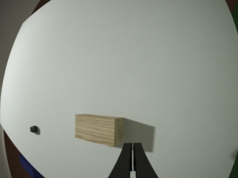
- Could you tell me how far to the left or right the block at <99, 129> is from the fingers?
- Left by 5.8 centimetres.
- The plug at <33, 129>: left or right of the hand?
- Left.
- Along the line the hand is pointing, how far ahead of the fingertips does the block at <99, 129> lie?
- 8.4 centimetres.
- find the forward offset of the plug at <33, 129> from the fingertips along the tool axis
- 17.6 centimetres.
